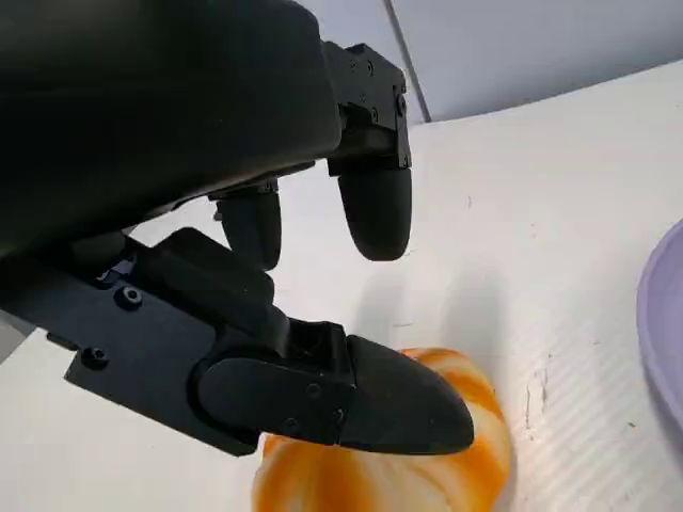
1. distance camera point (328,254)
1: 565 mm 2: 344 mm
2
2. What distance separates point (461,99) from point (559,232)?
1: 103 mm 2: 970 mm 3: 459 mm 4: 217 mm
4
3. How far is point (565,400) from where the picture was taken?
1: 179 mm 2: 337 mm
1
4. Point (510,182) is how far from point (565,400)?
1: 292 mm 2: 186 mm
2
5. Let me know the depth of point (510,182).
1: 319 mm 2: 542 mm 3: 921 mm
1
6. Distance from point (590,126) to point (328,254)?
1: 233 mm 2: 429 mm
1
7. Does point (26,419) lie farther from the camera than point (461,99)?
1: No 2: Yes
1
